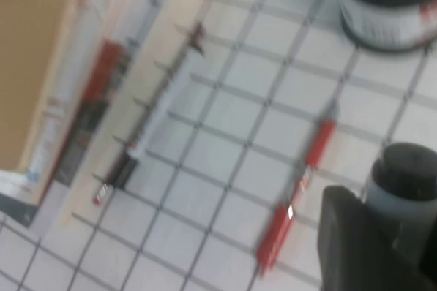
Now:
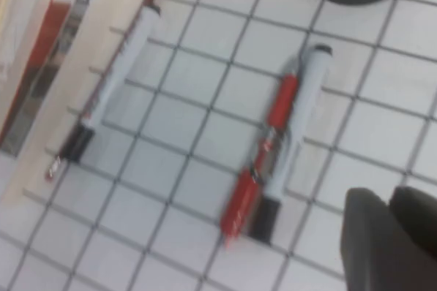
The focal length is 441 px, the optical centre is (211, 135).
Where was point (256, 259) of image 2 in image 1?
[290, 290]
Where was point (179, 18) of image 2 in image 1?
[220, 58]
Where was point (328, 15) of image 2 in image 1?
[361, 63]
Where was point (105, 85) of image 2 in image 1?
[150, 119]
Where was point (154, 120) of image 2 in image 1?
[195, 153]
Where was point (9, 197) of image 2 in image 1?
[59, 218]
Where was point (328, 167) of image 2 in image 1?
hidden
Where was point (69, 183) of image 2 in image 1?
[115, 208]
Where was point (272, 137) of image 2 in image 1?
[308, 177]
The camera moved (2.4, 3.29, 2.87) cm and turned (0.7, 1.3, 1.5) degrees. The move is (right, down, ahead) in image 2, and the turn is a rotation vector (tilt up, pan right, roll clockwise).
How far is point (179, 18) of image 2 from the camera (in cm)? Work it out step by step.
In image 1: (220, 58)
Lens distortion: small
Corrected for the turn = (220, 58) rotated by (-0.7, -1.3, -1.5) degrees = (208, 63)
Shift in y = 63 - 18 = 45 px
Pixels from centre = 63 - 135 = -72 px
Depth = (focal length * move down - pixels from centre * move ahead) / shift = (441 * 3.29 - (-72) * 2.87) / 45 = (1450.89 - (-206.64)) / 45 = 1657.53 / 45 = 36.8 cm
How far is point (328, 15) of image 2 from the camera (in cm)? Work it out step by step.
In image 1: (361, 63)
Lens distortion: small
Corrected for the turn = (361, 63) rotated by (-0.7, -1.3, -1.5) degrees = (348, 65)
Shift in y = 65 - 15 = 50 px
Pixels from centre = 65 - 135 = -70 px
Depth = (focal length * move down - pixels from centre * move ahead) / shift = (441 * 3.29 - (-70) * 2.87) / 50 = (1450.89 - (-200.9)) / 50 = 1651.79 / 50 = 33.0 cm
